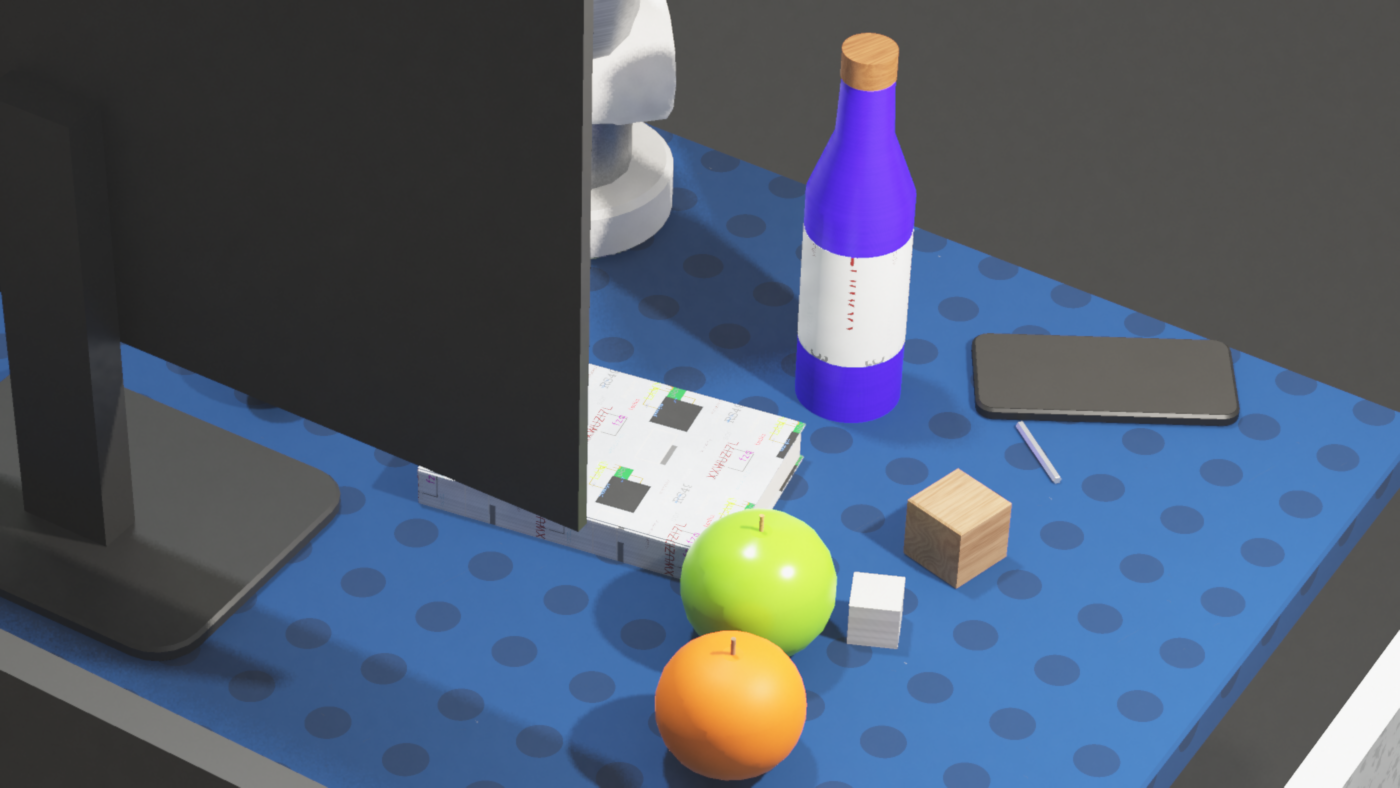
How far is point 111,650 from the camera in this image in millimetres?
1991

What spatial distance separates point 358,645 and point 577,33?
437 millimetres

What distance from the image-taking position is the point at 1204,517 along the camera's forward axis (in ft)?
6.888

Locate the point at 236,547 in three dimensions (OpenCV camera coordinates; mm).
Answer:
(-246, 82, 2042)

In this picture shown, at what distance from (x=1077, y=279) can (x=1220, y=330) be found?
0.139 m

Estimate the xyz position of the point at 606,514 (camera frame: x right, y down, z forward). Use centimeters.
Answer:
(-5.0, 6.4, 205.0)

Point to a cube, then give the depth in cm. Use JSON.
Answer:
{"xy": [875, 610], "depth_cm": 199.5}

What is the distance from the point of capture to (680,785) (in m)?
1.926

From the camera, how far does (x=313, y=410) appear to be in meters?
1.932

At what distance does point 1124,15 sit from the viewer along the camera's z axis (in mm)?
3766

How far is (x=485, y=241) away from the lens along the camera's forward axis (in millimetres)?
1800

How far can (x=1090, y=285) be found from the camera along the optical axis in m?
3.420

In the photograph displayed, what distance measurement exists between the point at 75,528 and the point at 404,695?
21.2cm

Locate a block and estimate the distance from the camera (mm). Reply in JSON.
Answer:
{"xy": [957, 528], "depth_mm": 2026}

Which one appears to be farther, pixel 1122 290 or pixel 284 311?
pixel 1122 290

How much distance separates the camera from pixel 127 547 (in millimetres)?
2040

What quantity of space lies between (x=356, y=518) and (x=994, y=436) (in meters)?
0.360

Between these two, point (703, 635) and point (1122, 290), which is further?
point (1122, 290)

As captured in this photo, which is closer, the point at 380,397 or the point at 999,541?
the point at 380,397
